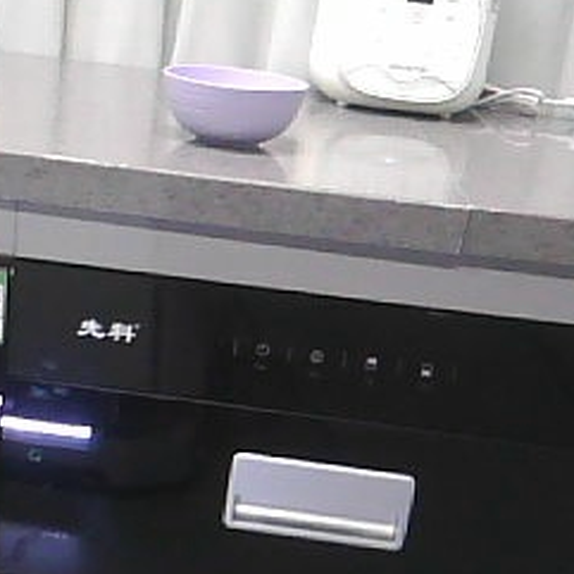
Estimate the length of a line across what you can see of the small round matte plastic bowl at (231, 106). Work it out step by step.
Real size ≈ 11.2 cm
Edges: (168, 97), (293, 115)
Size in pixels = sqrt((293 - 168)^2 + (115 - 97)^2) = 126 px
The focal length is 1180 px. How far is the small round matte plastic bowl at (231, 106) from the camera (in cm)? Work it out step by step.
Depth = focal length * real size / size in pixels = 1180 * 11.2 / 126 = 104.9 cm
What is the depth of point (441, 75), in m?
1.325
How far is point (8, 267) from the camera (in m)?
0.998
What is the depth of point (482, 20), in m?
1.306
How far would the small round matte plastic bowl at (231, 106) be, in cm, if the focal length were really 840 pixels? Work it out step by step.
Depth = focal length * real size / size in pixels = 840 * 11.2 / 126 = 74.7 cm
